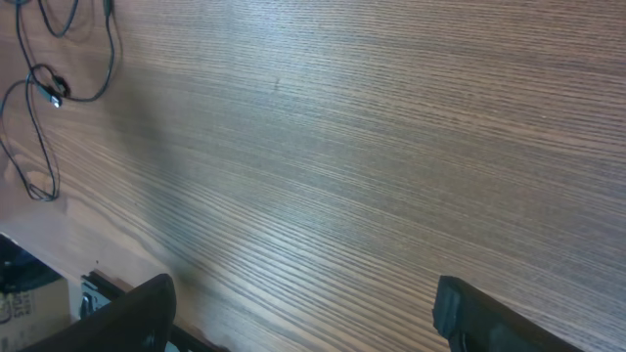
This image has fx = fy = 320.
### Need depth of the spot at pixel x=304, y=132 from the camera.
Around 29.7cm.

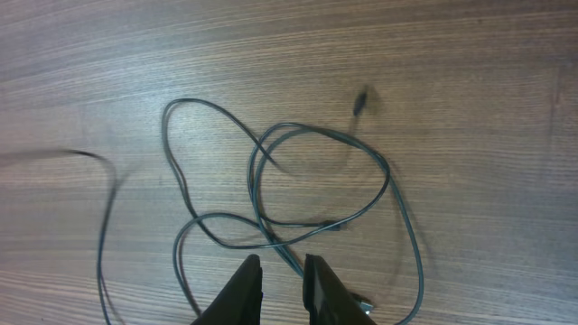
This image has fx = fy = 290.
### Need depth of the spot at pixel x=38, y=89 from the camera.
Around 36.3cm.

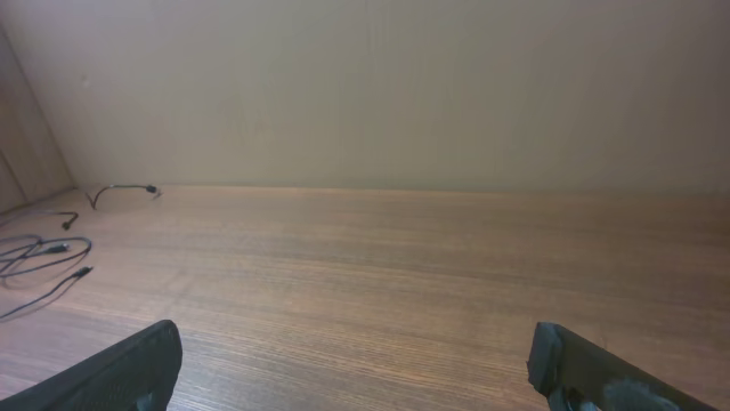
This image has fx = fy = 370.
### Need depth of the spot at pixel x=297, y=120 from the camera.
Around 67.3cm.

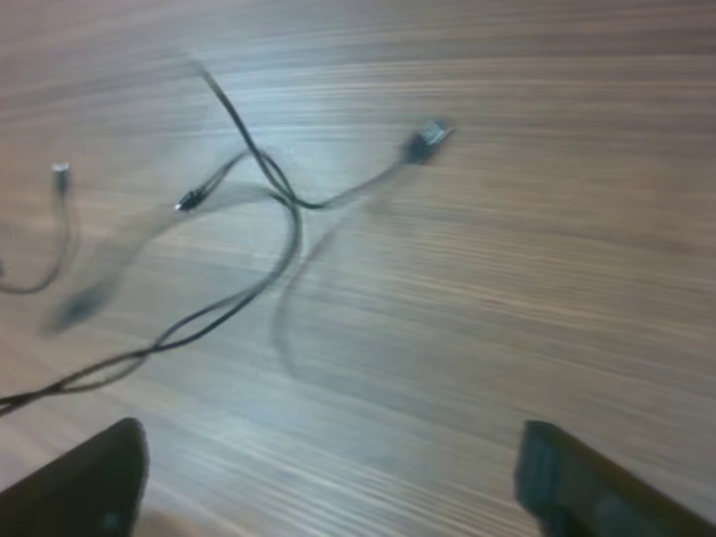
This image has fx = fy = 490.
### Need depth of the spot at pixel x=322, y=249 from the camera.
Around 35.2cm.

